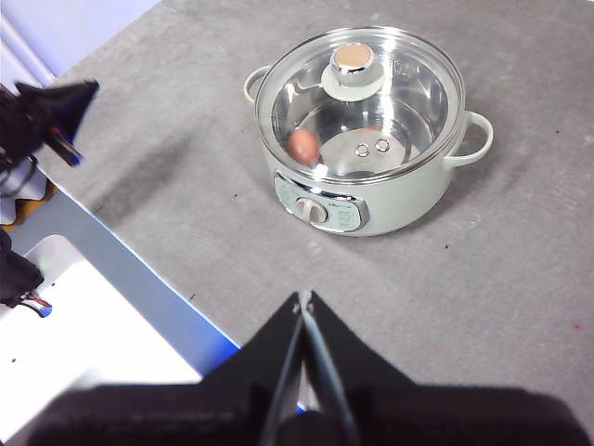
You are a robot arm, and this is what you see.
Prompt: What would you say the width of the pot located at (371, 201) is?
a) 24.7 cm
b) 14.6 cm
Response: a

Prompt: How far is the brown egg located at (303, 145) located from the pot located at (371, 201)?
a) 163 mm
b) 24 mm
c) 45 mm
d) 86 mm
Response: a

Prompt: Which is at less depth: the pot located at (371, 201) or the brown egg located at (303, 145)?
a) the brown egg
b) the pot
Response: b

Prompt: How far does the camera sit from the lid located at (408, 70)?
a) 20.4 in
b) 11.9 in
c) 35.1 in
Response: a

